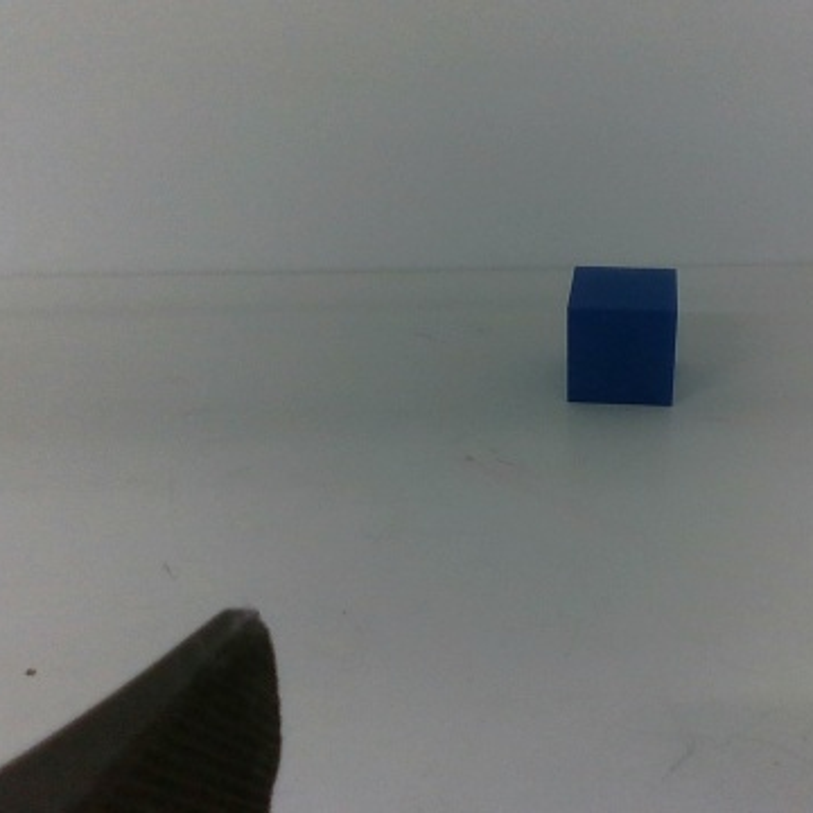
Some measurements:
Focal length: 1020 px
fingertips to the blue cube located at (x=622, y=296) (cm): 36.7
